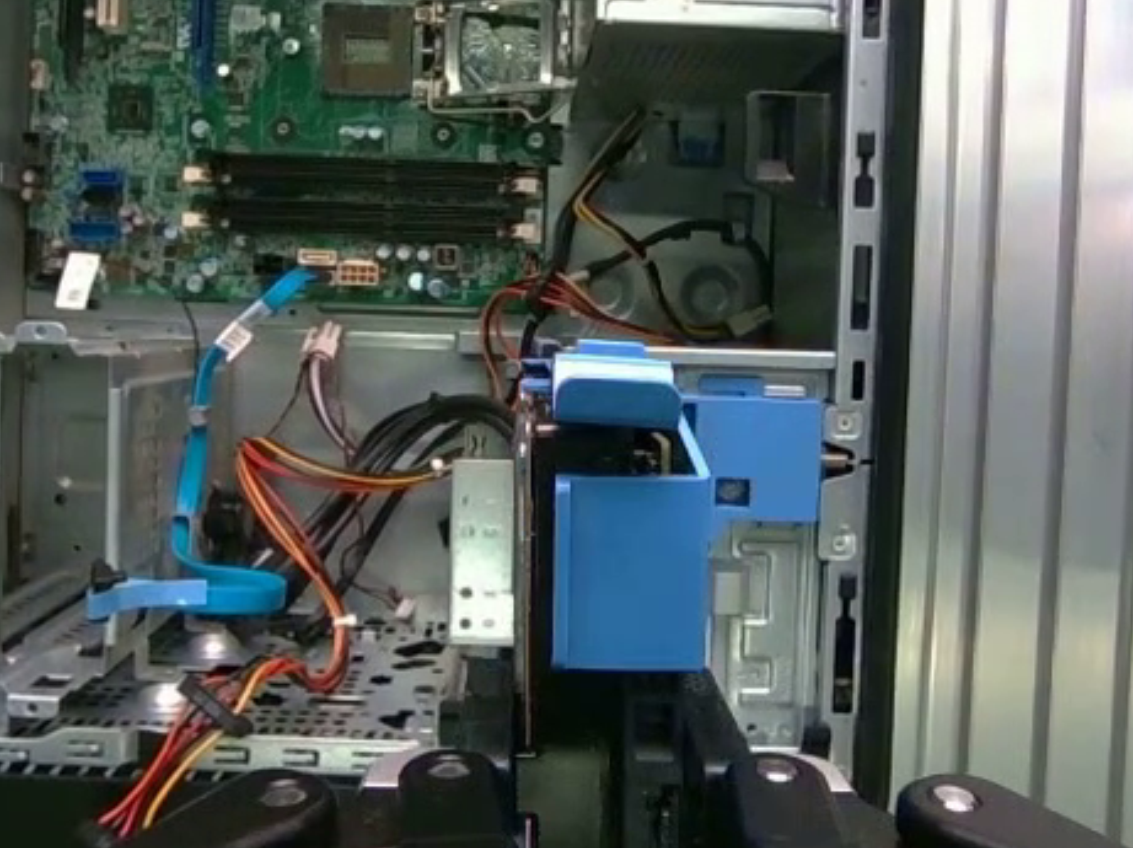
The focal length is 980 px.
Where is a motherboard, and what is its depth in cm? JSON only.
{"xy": [328, 3], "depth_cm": 44.5}
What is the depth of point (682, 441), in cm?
13.5
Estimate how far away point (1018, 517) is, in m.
0.475
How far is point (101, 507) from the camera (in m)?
0.463
